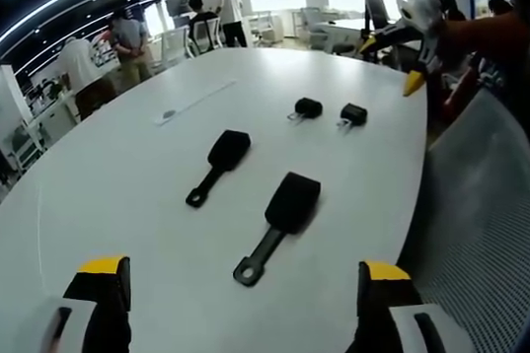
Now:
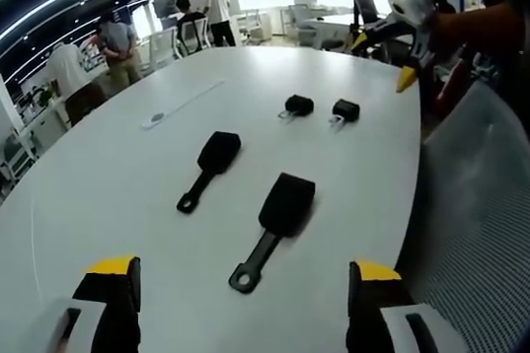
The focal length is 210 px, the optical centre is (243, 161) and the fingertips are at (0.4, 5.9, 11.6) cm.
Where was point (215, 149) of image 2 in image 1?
[225, 147]
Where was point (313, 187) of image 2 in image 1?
[318, 187]
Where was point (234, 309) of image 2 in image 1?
[237, 302]
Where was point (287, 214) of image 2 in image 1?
[293, 212]
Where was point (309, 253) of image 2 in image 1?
[313, 251]
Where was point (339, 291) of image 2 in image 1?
[345, 289]
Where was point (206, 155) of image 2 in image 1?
[216, 152]
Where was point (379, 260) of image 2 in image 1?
[386, 260]
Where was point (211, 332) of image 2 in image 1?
[213, 325]
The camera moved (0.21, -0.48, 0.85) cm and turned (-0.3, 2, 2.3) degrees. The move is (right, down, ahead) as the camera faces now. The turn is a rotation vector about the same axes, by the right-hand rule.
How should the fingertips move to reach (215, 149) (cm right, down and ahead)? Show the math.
Match in image 1: (225, 147)
Lens distortion: small
Without the rotation = (225, 147) rotated by (0.3, -2, -2.3) degrees = (217, 147)
Shift in x = 217 - 215 = 2 px, too small to triangulate
Depth ~ 33.6 cm
Right of the camera = (x - centre x) * depth / focal length = (215 - 243) * 33.6 / 210 = -4.5 cm
Down from the camera = (y - centre y) * depth / focal length = (149 - 161) * 33.6 / 210 = -1.9 cm
From the fingertips = (right, down, depth) - fingertips = (-4.5, -1.9, 33.6) - (0.4, 5.9, 11.6) = (-4.9, -7.8, 22.0) cm
Would the fingertips close on that exact spot? no
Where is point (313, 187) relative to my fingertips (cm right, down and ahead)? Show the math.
Match in image 1: (318, 187)
Lens distortion: small
Without the rotation = (318, 187) rotated by (0.3, -2, -2.3) degrees = (311, 183)
Shift in y = 183 - 187 = -4 px, too small to triangulate
Depth ~ 24.6 cm
Right of the camera ~ 8.6 cm
Down from the camera ~ 3.2 cm
From the fingertips = (right, down, depth) - fingertips = (8.6, 3.2, 24.6) - (0.4, 5.9, 11.6) = (8.2, -2.7, 13.0) cm
Would the fingertips close on that exact spot? no
